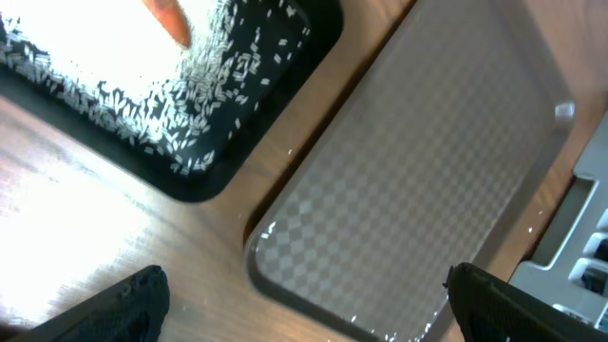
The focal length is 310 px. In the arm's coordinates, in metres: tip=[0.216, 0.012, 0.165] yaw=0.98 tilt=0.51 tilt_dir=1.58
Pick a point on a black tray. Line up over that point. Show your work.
Black tray: at (193, 186)
Going straight down, the gripper lands at: (225, 187)
Offset right in the picture ~ -0.019 m
Offset up in the picture ~ -0.004 m
Picture right, in the arm's axes = (cos(yaw), sin(yaw)) = (cos(0.98), sin(0.98)) = (0.557, 0.830)
Picture up, in the arm's axes = (-sin(yaw), cos(yaw)) = (-0.830, 0.557)
Move = offset right * picture right + offset up * picture up = -0.019 * (0.557, 0.830) + (-0.004) * (-0.830, 0.557) = (-0.007, -0.018) m
Target = tip + move = (0.216, 0.012) + (-0.007, -0.018) = (0.209, -0.006) m
Length of the move = sqrt((-0.007)**2 + (-0.018)**2) = 0.019 m
Lined up already (within 0.02 m)? 0.019 < 0.02, so yes
